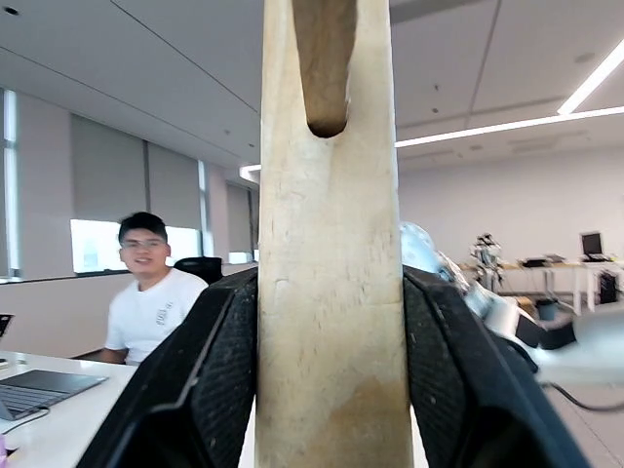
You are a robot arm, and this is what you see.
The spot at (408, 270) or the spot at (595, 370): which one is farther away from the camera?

spot at (595, 370)

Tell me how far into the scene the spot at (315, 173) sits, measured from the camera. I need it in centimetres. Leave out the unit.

8.5

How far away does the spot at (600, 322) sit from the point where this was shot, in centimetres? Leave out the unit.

26.6

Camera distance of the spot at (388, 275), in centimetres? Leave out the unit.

8.0

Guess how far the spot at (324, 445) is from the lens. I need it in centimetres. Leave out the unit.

7.5

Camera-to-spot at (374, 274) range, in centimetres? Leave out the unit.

8.0

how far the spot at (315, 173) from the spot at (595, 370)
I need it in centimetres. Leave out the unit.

32.9

